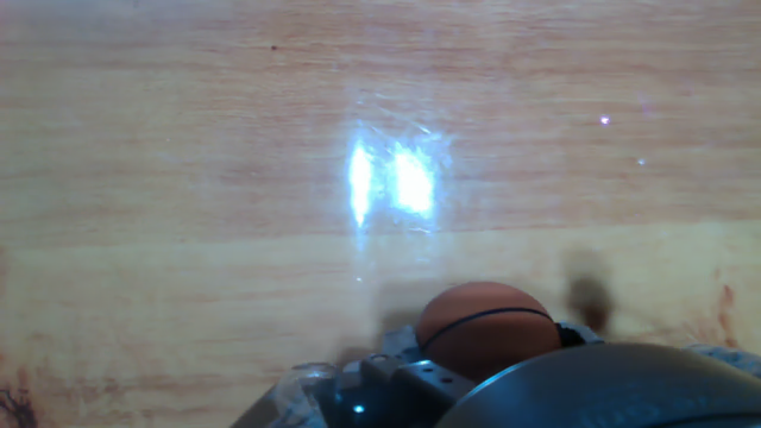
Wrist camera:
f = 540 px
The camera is 34.0 centimetres above the table.
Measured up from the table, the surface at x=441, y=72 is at 0.0 centimetres.
